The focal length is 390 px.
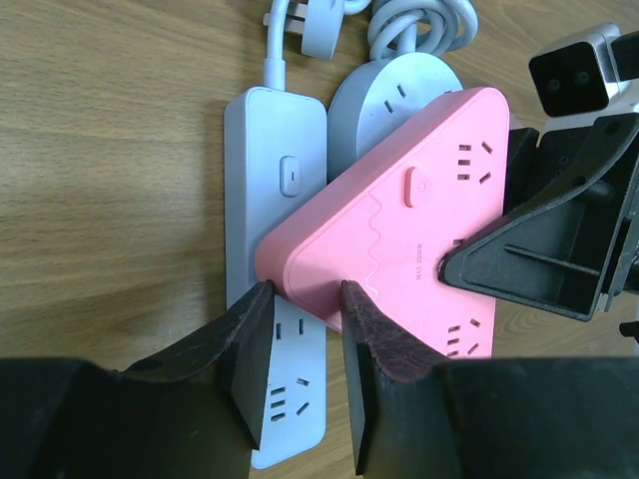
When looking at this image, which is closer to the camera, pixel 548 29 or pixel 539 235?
pixel 539 235

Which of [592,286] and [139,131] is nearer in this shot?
[139,131]

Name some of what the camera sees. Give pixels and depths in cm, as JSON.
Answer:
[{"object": "pink strip", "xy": [399, 230], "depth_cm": 16.2}, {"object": "white plug", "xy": [311, 30], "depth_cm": 18.4}, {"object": "long white strip", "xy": [275, 200], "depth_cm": 17.4}]

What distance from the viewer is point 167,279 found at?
0.570 ft

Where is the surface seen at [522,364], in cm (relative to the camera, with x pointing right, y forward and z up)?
(1.7, 3.3, -1.0)

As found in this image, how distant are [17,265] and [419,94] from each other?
0.664ft

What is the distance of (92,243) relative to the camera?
0.508 ft

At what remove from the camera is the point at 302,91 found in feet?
0.687

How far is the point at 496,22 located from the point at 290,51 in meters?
0.214

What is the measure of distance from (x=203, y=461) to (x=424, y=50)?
0.232m

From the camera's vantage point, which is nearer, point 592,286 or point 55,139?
point 55,139

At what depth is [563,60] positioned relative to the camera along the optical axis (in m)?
0.228

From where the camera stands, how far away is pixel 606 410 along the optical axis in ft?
0.100

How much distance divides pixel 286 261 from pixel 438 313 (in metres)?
0.082

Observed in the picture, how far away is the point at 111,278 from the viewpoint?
0.160 meters

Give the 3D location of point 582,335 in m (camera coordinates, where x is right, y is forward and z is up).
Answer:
(0.324, 0.481, -0.113)

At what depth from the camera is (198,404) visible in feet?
0.199

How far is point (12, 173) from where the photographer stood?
13.8cm
